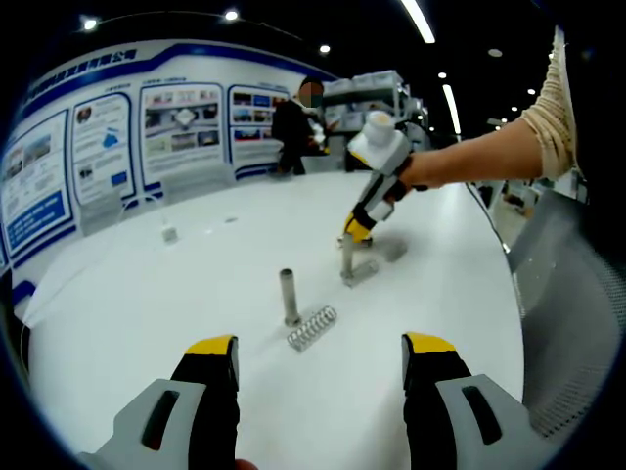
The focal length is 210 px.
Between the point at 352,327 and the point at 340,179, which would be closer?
the point at 352,327

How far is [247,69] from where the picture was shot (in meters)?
1.791

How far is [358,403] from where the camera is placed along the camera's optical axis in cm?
11.1

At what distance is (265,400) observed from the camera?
0.115 metres

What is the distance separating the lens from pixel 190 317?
189mm

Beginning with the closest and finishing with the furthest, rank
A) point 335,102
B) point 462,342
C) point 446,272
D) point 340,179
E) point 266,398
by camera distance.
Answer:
point 266,398, point 462,342, point 446,272, point 340,179, point 335,102

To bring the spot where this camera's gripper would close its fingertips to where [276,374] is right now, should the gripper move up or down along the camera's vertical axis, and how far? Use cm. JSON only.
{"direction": "down", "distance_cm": 4.8}

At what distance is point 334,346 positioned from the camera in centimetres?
16.5

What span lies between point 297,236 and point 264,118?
2487mm

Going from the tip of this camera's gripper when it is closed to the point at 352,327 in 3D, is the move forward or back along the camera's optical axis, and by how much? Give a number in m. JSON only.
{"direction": "forward", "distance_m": 0.068}

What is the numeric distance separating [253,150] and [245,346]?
8.344 ft

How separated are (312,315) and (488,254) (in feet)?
1.134

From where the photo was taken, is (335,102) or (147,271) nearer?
(147,271)

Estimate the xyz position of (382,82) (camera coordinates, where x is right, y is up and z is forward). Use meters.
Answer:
(0.804, 1.901, 1.876)

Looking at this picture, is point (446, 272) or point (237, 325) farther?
point (446, 272)

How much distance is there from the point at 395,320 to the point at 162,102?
2385 millimetres

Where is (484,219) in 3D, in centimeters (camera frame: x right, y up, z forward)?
(51.4, 6.3, 47.8)

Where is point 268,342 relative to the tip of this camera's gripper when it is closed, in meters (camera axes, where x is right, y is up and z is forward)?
(-0.047, -0.034, 0.054)

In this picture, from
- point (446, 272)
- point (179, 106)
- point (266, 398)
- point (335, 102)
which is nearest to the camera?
point (266, 398)

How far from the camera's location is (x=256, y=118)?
2.172 metres

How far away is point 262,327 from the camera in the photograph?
186 mm

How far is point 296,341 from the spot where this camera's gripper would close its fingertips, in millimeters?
58

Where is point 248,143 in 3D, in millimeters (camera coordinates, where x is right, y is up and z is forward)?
(-811, 1168, 2217)

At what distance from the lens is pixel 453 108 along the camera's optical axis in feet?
9.794

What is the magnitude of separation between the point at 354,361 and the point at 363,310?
0.213 feet

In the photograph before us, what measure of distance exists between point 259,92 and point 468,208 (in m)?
2.590

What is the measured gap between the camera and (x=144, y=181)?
1.413m
